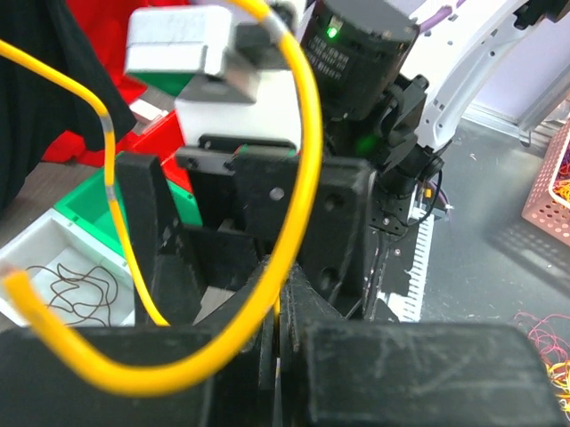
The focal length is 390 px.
### For this image, determine the depth of the surface at (146, 146). A rough figure will do.
57 centimeters

### how far the white bin located at (21, 241) from the green bin located at (87, 198)
A rough figure will do.
10 centimeters

### Need the closer of the surface at (17, 173) and the surface at (242, 52) to the camera.
The surface at (242, 52)

### For this image, determine the depth of the green bin located at (87, 198). A rough figure will do.
51 centimeters

### 30 centimeters: is the surface at (533, 327) farther than that from the camera? Write 1 for yes and 0 for no.
1

### How far off is the white bin located at (21, 241) from whoever took this picture? A rough figure will do.
45 centimeters

### Depth estimate for the surface at (268, 185), please. A rough figure will do.
17 centimeters

